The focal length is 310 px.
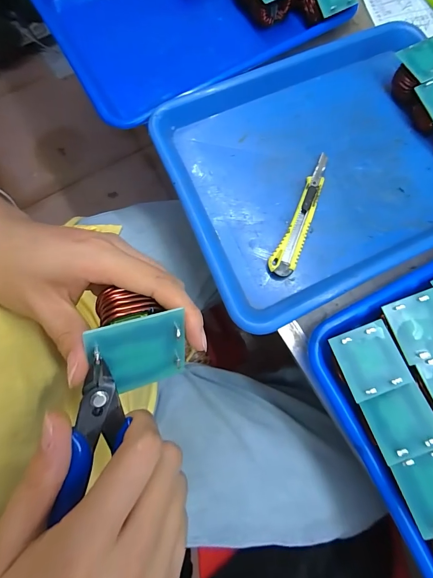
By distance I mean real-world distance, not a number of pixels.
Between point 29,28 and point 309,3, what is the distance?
135.7 centimetres

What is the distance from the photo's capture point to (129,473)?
0.146 metres

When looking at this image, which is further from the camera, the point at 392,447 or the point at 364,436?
the point at 364,436

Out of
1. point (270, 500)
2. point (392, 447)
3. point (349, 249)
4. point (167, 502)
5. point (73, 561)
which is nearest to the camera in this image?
point (73, 561)

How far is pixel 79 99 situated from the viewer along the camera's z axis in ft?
3.982

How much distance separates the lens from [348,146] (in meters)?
0.307

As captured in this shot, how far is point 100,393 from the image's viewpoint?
0.152 m

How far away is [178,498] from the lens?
0.174 m

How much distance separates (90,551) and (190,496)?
26.5 centimetres

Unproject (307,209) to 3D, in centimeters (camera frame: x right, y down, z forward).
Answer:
(9.3, -8.4, 29.1)

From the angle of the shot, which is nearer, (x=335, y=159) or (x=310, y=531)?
(x=335, y=159)

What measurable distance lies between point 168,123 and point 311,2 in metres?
0.239

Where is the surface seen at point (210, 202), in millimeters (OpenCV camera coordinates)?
(-5, -95, 307)

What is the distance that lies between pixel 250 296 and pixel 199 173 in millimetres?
139

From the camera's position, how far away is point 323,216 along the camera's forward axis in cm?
30.1

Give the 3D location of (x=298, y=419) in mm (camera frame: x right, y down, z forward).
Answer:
(100, 143, 385)

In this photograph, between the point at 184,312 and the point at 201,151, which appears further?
the point at 201,151

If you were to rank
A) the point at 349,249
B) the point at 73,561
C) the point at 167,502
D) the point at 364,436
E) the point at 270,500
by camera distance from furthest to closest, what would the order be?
the point at 270,500 > the point at 349,249 > the point at 364,436 > the point at 167,502 > the point at 73,561

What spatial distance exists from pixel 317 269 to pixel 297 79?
8.75 inches

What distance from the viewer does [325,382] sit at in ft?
0.858

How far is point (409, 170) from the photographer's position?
297 mm

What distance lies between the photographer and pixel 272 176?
310 mm

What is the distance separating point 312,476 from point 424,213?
297 millimetres
